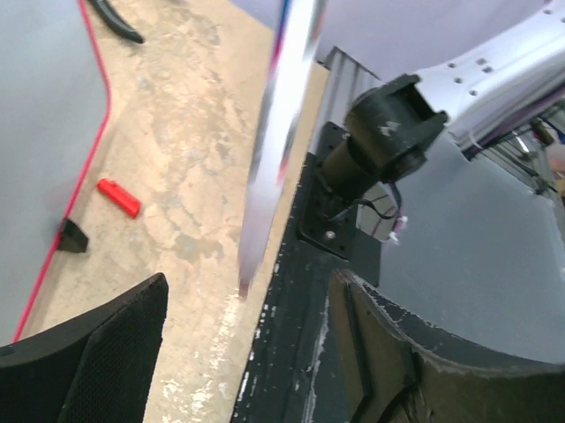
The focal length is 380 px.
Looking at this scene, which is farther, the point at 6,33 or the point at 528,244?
the point at 528,244

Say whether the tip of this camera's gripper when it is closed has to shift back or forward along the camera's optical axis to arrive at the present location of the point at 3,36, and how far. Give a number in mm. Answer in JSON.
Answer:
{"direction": "forward", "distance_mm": 42}

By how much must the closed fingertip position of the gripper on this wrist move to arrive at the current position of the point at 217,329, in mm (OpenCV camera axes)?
(-44, 73, 167)

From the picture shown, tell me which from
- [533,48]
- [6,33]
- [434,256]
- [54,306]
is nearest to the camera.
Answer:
[6,33]

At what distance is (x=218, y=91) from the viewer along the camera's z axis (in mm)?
457

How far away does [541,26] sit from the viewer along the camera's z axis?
37.3 centimetres

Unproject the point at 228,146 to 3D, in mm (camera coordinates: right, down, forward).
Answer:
(-61, -72, 421)

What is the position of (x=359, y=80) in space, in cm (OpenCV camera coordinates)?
(13.0, -22.1, 64.3)

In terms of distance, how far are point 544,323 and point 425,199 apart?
10.08 inches

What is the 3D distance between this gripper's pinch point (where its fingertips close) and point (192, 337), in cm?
18.2

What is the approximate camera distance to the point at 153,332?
121 mm

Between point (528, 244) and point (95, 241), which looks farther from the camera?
point (528, 244)

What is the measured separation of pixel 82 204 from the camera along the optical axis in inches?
12.10

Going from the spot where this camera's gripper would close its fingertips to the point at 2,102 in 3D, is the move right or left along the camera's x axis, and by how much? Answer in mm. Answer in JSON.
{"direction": "left", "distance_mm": 135}

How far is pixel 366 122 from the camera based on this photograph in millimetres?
360

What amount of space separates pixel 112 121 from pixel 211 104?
11.9 cm

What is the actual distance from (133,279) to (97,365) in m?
0.233

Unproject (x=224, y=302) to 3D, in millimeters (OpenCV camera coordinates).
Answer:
(-51, 80, 330)

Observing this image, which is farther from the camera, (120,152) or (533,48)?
(533,48)

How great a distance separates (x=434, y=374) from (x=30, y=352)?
0.073 m

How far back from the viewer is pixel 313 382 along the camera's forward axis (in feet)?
1.085

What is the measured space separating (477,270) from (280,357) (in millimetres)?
353

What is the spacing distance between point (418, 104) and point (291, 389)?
28.7cm

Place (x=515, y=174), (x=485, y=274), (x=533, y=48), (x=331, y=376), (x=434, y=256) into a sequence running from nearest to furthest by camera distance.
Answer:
1. (x=331, y=376)
2. (x=533, y=48)
3. (x=434, y=256)
4. (x=485, y=274)
5. (x=515, y=174)

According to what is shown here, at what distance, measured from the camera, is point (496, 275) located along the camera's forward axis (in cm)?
55.9

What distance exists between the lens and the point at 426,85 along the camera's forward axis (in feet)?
1.204

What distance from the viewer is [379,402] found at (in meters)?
0.090
